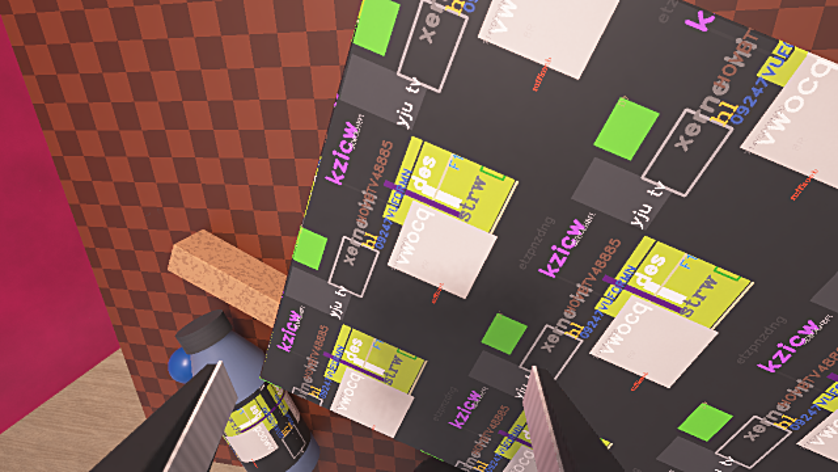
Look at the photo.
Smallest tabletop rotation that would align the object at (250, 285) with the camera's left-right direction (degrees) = 28°
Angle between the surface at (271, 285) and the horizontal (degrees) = 90°
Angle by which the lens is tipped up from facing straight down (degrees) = 24°
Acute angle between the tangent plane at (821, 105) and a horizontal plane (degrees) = 0°
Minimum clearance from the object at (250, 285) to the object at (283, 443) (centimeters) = 1.7 centimeters
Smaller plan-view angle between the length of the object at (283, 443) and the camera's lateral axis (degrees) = 68°
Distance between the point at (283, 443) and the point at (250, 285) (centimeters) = 11.3 centimeters
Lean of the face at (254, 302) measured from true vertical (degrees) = 90°
